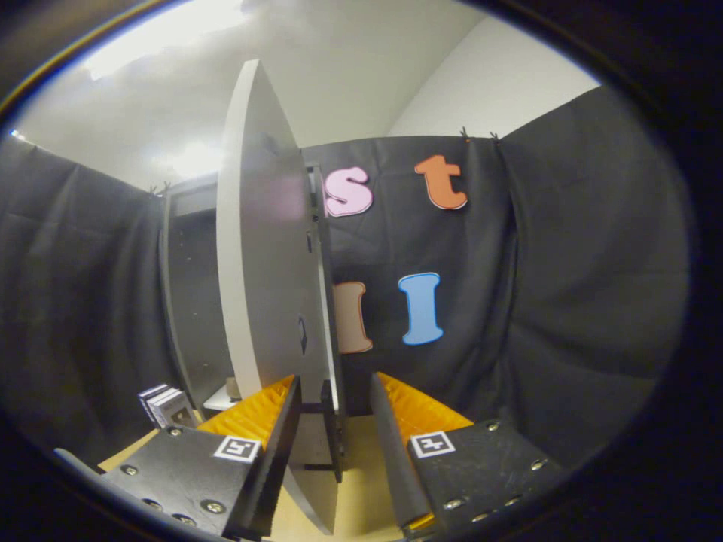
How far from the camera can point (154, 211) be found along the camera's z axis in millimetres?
890

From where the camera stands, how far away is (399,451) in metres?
0.07

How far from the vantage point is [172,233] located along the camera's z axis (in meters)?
0.43

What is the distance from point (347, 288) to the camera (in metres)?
0.78

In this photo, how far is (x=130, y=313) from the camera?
67.8cm

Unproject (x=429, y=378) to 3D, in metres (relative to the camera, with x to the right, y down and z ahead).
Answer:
(0.241, 0.413, 0.745)

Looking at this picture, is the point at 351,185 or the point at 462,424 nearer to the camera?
the point at 462,424

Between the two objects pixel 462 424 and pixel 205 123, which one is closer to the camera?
pixel 462 424

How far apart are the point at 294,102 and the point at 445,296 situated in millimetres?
1717

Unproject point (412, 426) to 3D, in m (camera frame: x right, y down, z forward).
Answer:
(0.024, 0.075, 0.084)

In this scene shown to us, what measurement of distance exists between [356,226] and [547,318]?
0.71m

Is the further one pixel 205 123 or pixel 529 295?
pixel 205 123

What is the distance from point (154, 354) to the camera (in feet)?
2.50

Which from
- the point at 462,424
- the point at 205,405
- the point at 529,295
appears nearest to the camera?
the point at 462,424

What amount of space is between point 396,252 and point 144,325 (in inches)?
44.01

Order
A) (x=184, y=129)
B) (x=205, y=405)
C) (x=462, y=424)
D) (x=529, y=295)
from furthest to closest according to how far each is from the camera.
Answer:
(x=184, y=129), (x=529, y=295), (x=205, y=405), (x=462, y=424)

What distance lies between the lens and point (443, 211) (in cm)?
76.0

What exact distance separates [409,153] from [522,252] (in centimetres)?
54.8

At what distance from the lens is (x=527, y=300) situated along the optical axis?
0.68 m

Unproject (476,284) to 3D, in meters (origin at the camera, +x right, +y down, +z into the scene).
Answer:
(0.370, 0.045, 0.732)

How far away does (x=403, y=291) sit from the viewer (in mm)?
767

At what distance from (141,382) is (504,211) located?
5.276 ft

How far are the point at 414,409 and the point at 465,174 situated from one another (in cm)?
87.6
